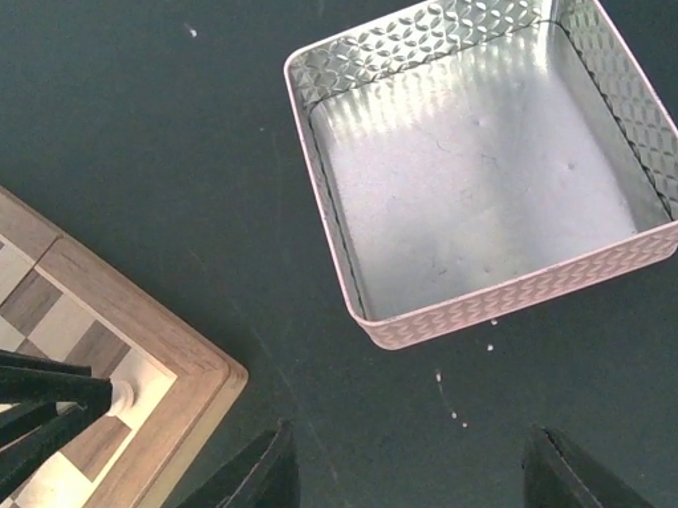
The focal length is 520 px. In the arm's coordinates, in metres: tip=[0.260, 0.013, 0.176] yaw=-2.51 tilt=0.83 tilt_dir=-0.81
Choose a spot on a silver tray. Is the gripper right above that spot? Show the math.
Silver tray: at (499, 161)
Going straight down, the gripper lands at: (455, 468)
Error right in the image ≈ 0.031 m
Error up in the image ≈ 0.168 m
Image right, in the arm's axes = (cos(yaw), sin(yaw)) = (cos(-2.51), sin(-2.51)) = (-0.807, -0.590)
Image up, in the arm's axes = (-sin(yaw), cos(yaw)) = (0.590, -0.807)
Move = error right × image right + error up × image up = 0.031 × (-0.807, -0.590) + 0.168 × (0.590, -0.807) = (0.074, -0.154) m
Target = tip + move = (0.260, 0.013) + (0.074, -0.154) = (0.334, -0.141) m
Length of the move = √(0.074² + (-0.154)²) = 0.171 m
Lined up (within 0.02 m)? 0.171 ≥ 0.02, so no
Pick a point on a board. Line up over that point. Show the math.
Board: at (51, 301)
Going straight down, the gripper lands at: (455, 468)
Error right in the image ≈ -0.224 m
Error up in the image ≈ 0.087 m
Image right, in the arm's axes = (cos(yaw), sin(yaw)) = (cos(-2.51), sin(-2.51)) = (-0.807, -0.590)
Image up, in the arm's axes = (-sin(yaw), cos(yaw)) = (0.590, -0.807)
Move = error right × image right + error up × image up = -0.224 × (-0.807, -0.590) + 0.087 × (0.590, -0.807) = (0.232, 0.062) m
Target = tip + move = (0.260, 0.013) + (0.232, 0.062) = (0.492, 0.075) m
Length of the move = √(0.232² + 0.062²) = 0.240 m
Lined up before the move (within 0.02 m)? 0.240 ≥ 0.02, so no
